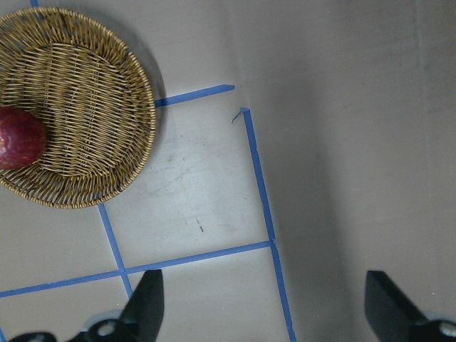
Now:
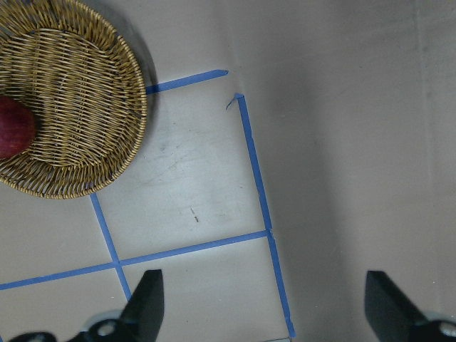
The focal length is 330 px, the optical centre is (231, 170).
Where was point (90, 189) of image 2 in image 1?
[98, 199]
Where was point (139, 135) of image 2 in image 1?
[147, 147]
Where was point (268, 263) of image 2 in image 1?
[271, 273]
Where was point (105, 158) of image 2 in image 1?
[113, 169]
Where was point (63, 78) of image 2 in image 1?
[74, 91]
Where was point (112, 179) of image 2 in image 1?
[121, 190]
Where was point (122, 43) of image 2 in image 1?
[133, 59]
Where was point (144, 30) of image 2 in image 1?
[153, 46]
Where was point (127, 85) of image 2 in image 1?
[137, 98]
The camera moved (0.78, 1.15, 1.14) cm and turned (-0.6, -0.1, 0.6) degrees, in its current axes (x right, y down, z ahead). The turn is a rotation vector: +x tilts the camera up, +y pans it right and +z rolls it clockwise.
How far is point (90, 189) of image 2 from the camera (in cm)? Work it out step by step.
Same point in image 1: (98, 199)
Lens distortion: small
With the camera's turn undone = (98, 199) rotated by (0.6, 0.1, -0.6) degrees = (99, 197)
Disparity in x = 99 - 90 = 9 px, too small to triangulate
Depth by eye ≈ 43.3 cm
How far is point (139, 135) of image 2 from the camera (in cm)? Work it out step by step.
Same point in image 1: (147, 147)
Lens distortion: small
With the camera's turn undone = (147, 147) rotated by (0.6, 0.1, -0.6) degrees = (147, 144)
Disparity in y = 144 - 135 = 9 px, too small to triangulate
Depth by eye ≈ 41.5 cm
